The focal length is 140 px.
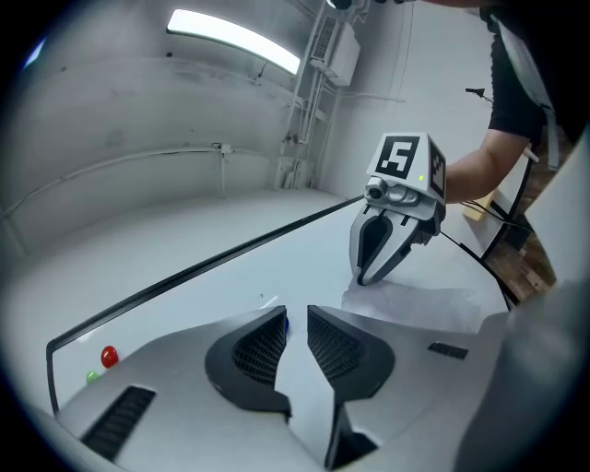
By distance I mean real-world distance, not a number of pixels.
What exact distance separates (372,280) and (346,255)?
11.0cm

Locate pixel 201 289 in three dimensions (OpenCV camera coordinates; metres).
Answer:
(-0.125, 0.070, 0.158)

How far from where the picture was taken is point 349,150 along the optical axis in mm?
1973

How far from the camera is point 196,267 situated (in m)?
0.181

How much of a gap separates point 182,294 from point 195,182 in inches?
56.87

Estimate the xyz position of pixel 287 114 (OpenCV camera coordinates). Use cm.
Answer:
(-11.7, -165.5, 153.4)

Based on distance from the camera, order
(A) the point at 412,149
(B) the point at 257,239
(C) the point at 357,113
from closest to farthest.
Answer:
(A) the point at 412,149 → (B) the point at 257,239 → (C) the point at 357,113

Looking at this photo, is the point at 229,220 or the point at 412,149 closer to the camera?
the point at 412,149

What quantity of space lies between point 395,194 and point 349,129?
2.513m

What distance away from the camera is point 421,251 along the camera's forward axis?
336mm

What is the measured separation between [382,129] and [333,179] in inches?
44.31

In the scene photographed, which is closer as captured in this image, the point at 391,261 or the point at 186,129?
the point at 391,261

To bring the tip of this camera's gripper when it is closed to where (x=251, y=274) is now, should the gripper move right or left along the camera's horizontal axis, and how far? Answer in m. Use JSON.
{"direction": "left", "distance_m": 0.072}

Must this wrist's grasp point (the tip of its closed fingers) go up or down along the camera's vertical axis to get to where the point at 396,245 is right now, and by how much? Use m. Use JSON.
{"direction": "up", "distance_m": 0.043}

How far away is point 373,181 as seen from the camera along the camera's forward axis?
6.14 inches

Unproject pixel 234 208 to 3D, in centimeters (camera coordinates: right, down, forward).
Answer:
(-55.8, -25.2, 119.8)

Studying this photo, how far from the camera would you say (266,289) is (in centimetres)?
17.7

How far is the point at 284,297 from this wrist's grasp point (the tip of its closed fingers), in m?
0.074

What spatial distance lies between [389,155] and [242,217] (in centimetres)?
111.4

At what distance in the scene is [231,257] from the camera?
0.208 m

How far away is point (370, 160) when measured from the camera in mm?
1830

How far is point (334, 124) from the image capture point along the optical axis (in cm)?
196.6

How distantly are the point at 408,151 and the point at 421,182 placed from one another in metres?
0.039

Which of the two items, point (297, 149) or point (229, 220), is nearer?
point (229, 220)

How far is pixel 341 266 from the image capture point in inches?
9.34

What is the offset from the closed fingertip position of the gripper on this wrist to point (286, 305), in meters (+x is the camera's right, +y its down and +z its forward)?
(-0.020, 0.035, 0.056)

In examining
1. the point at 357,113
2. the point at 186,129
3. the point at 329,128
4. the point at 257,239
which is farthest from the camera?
the point at 329,128
